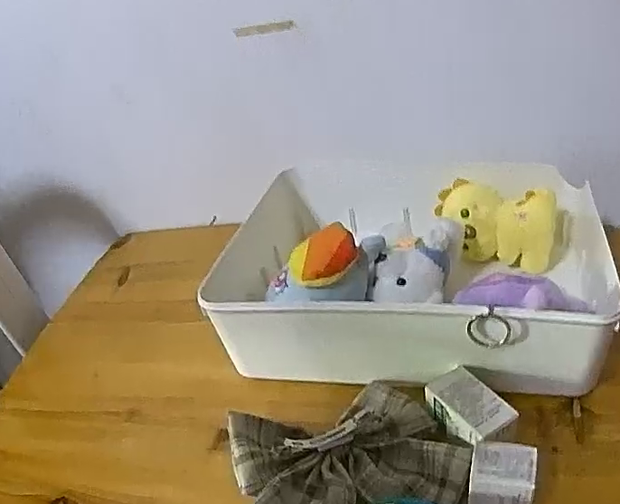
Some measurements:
* **distance between the surface at x=88, y=5 and the surface at x=597, y=345 (millimetres):** 575
* **the surface at x=88, y=5 depth from viewpoint (millimetres):** 526
* **the surface at x=474, y=393 depth from viewpoint (millimetres):** 358
* **the surface at x=573, y=384 distance from viewpoint (millimetres):** 378
